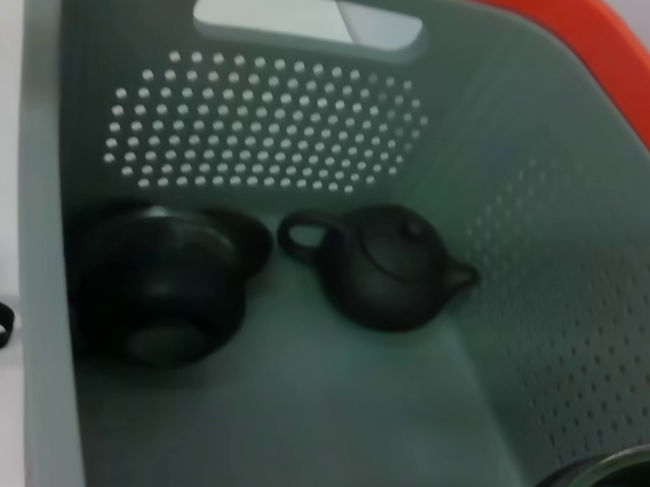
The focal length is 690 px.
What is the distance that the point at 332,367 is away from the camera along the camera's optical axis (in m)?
0.375

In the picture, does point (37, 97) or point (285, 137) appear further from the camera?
point (285, 137)

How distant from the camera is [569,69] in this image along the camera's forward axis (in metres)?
0.331

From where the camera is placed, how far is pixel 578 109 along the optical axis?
1.087ft

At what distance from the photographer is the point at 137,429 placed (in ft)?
1.046

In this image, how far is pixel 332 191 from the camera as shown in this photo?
16.27 inches

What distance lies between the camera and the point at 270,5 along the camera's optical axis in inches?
21.71

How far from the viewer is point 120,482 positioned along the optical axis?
0.303 metres

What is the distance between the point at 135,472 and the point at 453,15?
0.251 metres

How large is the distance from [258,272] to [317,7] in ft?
0.938

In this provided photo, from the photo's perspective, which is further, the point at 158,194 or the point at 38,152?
the point at 158,194

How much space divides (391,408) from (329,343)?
0.049 metres

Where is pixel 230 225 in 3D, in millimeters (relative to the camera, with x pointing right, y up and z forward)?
(-50, 9, 365)

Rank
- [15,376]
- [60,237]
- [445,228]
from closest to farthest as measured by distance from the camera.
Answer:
[60,237] → [15,376] → [445,228]

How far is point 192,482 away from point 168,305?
3.16 inches

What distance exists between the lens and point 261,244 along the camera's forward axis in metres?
0.376

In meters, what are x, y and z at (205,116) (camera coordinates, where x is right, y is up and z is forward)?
(-0.058, 0.062, 0.336)

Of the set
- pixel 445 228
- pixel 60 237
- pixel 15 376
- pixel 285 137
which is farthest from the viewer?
pixel 445 228

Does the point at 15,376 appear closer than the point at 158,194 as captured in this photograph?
Yes

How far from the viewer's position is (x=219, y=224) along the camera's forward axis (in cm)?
34.2

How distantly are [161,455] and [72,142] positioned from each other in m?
0.146

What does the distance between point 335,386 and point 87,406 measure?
0.124 m

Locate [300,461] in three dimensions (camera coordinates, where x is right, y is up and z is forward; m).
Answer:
(-0.012, -0.106, 0.337)
